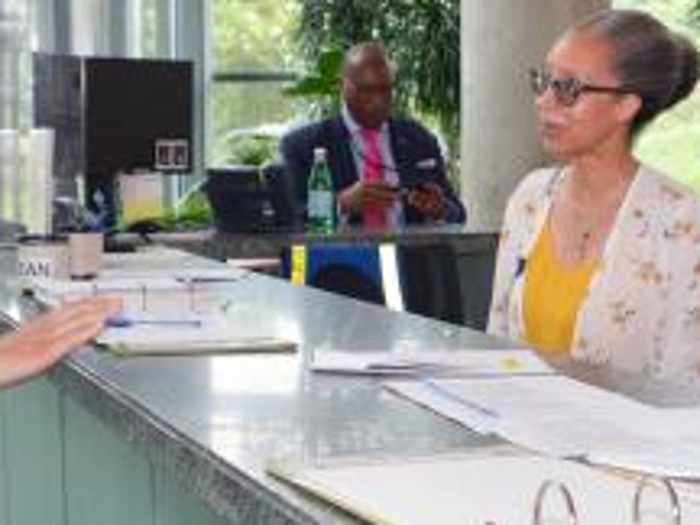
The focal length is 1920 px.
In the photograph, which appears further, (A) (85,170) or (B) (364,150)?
(B) (364,150)

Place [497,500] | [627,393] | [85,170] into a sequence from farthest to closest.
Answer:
[85,170], [627,393], [497,500]

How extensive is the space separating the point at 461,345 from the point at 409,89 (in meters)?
11.7

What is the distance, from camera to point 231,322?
299 cm

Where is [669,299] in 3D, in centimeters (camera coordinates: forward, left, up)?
(331, -55, -6)

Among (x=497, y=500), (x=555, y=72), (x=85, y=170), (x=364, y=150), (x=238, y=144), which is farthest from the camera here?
(x=238, y=144)

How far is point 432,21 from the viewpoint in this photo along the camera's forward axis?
1448 centimetres

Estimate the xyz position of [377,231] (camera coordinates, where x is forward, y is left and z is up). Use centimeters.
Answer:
(718, -10, 11)

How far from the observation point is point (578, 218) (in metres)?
3.50

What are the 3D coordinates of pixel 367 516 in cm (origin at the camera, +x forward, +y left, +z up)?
(144, -1, -19)

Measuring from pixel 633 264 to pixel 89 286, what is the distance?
0.99 m

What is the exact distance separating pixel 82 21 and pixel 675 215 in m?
12.3

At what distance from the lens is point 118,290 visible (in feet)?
11.3

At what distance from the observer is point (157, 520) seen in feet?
8.57

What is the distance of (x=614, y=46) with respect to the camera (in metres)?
3.44

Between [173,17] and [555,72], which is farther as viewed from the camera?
[173,17]

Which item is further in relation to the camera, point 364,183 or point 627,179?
point 364,183

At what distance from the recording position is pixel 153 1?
634 inches

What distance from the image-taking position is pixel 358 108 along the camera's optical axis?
815cm

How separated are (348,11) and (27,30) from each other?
9280mm

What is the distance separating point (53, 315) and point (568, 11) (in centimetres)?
711

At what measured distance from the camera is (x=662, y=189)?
341 cm

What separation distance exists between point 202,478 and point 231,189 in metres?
5.23
